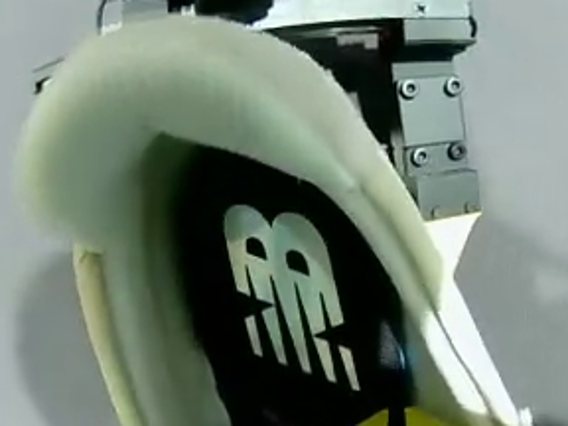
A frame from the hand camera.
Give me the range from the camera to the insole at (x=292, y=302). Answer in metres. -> 0.115 metres.
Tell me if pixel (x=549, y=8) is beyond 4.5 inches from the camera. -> Yes.
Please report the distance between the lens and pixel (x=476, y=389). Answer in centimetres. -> 8.1 centimetres.
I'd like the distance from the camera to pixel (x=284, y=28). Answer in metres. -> 0.105 metres.
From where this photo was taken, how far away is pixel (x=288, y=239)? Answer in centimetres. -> 11.5 centimetres.
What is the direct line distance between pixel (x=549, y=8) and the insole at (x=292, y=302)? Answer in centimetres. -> 18.2 centimetres.
